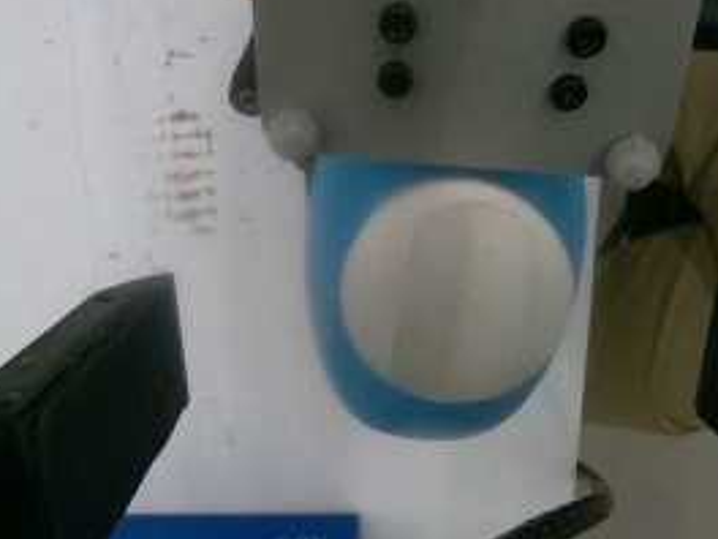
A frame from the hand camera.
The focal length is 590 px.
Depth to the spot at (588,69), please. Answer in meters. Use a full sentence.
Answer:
From the viewpoint of this photo, the spot at (588,69) is 0.060 meters away.
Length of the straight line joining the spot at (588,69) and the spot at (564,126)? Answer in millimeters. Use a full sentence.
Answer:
Going straight from the spot at (588,69) to the spot at (564,126) covers 6 millimeters.
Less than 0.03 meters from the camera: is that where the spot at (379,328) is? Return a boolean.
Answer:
False
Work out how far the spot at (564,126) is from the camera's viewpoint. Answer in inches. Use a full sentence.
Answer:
The spot at (564,126) has a depth from the camera of 2.5 inches.
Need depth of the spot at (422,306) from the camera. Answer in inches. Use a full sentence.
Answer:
The distance from the camera to the spot at (422,306) is 2.6 inches.
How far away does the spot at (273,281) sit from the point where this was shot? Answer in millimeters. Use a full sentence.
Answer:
Measured from the camera, the spot at (273,281) is 359 millimeters away.
